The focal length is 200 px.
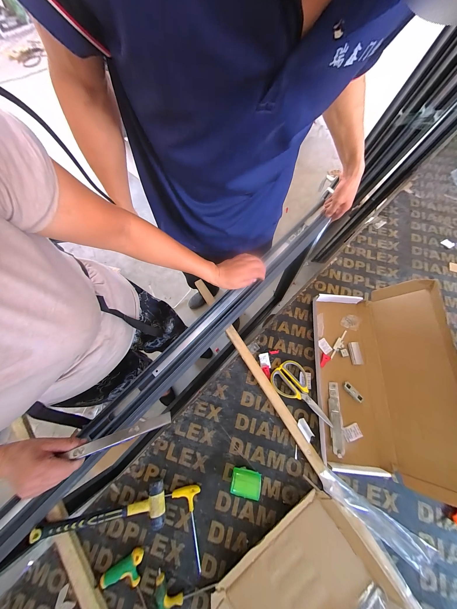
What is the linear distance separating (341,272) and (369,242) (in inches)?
6.35

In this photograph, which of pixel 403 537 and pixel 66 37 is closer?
pixel 66 37

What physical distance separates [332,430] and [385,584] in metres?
0.259

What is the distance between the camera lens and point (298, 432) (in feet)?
1.547

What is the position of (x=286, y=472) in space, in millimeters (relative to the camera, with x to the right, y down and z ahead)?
(132, 382, 452)

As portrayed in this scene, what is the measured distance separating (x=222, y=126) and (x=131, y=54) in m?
0.107

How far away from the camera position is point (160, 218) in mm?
512

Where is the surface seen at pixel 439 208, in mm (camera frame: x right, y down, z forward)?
(760, -347, 718)

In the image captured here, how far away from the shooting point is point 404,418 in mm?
457

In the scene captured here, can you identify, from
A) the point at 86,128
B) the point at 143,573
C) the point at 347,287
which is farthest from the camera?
the point at 347,287

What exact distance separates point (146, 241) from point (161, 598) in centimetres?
67.8

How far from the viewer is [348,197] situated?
55.9cm

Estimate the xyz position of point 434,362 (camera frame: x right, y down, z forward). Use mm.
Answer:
(476, 133, 460)

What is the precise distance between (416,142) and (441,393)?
2.821 feet

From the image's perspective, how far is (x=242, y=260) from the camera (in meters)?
0.512

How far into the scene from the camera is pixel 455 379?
1.403 ft

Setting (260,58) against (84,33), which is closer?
(260,58)

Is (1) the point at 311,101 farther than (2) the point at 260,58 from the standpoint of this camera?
Yes

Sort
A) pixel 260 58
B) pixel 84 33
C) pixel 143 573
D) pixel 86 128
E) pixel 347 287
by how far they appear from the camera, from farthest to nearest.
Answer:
1. pixel 347 287
2. pixel 143 573
3. pixel 86 128
4. pixel 84 33
5. pixel 260 58

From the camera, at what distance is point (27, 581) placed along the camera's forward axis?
393 mm

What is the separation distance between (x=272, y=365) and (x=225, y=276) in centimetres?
27.0

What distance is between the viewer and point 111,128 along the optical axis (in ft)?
1.162

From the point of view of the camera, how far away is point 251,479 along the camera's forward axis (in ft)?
1.422
